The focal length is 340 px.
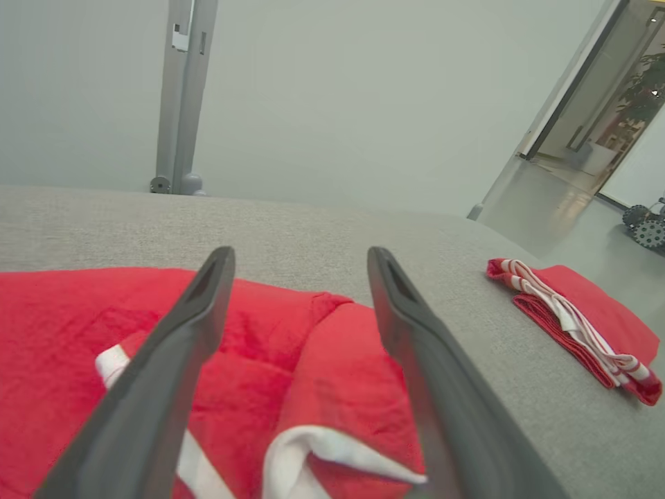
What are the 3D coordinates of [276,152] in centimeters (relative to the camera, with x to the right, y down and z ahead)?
(-12.2, -21.2, 72.2)

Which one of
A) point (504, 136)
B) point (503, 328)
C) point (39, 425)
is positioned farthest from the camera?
point (504, 136)

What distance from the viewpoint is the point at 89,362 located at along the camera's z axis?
6.22 inches

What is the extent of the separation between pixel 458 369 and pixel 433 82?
2.850 ft

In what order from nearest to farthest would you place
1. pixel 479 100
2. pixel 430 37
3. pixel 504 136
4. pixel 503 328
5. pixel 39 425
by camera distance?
1. pixel 39 425
2. pixel 503 328
3. pixel 430 37
4. pixel 479 100
5. pixel 504 136

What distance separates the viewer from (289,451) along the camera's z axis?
0.362 feet

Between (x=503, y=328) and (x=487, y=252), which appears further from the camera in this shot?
(x=487, y=252)

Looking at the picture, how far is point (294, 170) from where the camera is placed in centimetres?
77.0

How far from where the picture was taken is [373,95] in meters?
0.749

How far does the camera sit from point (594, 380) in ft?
1.138

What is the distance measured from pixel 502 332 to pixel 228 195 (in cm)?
58.4

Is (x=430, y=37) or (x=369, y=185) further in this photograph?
(x=369, y=185)

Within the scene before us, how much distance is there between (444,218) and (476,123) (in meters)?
0.506

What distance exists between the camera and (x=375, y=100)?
0.759 m

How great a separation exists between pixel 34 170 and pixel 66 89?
15.6cm

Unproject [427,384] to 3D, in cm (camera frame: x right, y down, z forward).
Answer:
(1.8, 2.6, 6.9)

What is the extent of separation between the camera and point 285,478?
0.105 m

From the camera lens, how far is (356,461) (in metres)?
0.117

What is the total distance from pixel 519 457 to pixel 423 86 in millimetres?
867

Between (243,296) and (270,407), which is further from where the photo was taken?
(243,296)

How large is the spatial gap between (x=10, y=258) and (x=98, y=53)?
431 mm

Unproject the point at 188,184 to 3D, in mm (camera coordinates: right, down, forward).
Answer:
(-301, -136, 670)

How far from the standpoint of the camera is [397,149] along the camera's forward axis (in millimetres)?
876
